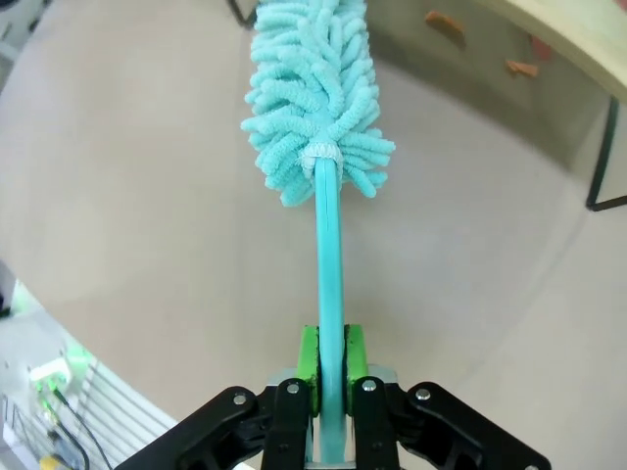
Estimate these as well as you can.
Prompt: How far apart, point to point, are the surface at x=390, y=306 and the surface at x=574, y=408?
Response: 24.4 cm

Prompt: How far apart, point to point, are the surface at x=495, y=195 and the surface at x=171, y=34?
Response: 38.2 cm

Prompt: How far apart, point to point, are the surface at x=469, y=338 and the surface at x=433, y=405?
Response: 22.8 cm

